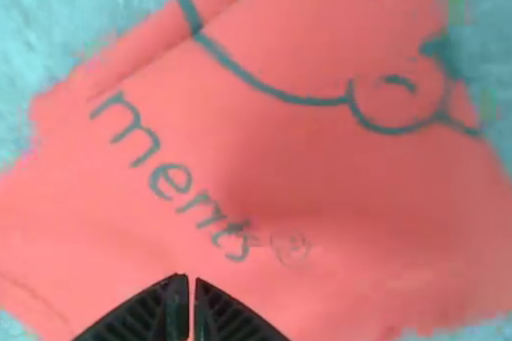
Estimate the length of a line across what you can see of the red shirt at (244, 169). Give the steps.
Physical span ≈ 17.9 cm
Edge pixels: (10, 169), (502, 169)
Span in the image = 502 - 10 = 492 px
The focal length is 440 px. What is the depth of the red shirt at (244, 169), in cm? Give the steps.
Depth = focal length × physical span / span in the image = 440 × 17.9 / 492 = 16.0 cm
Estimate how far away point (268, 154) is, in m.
0.158
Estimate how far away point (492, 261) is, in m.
0.177
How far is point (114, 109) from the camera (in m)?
0.153
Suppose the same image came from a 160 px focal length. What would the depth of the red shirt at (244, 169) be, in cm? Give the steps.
Depth = focal length × physical span / span in the image = 160 × 17.9 / 492 = 5.8 cm
